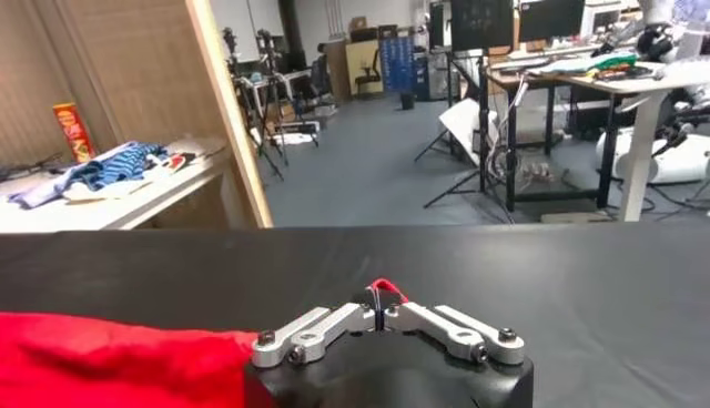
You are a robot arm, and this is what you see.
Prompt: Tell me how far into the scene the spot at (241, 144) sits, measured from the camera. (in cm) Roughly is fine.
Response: 103 cm

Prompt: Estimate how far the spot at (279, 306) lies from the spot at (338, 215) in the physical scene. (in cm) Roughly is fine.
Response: 217 cm

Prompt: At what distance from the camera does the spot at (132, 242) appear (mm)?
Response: 597 mm

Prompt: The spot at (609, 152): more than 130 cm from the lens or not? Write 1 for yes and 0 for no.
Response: 1

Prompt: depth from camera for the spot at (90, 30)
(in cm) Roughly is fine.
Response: 127 cm

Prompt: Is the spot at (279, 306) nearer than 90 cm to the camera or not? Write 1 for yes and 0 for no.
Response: 1

